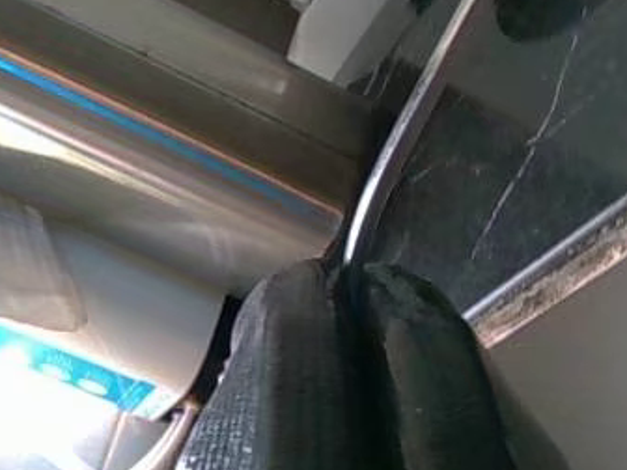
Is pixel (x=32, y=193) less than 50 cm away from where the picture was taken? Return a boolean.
True

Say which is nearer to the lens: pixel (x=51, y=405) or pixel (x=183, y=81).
Pixel (x=183, y=81).

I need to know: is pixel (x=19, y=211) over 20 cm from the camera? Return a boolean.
True

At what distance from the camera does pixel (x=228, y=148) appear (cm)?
Roughly 36.6 cm.

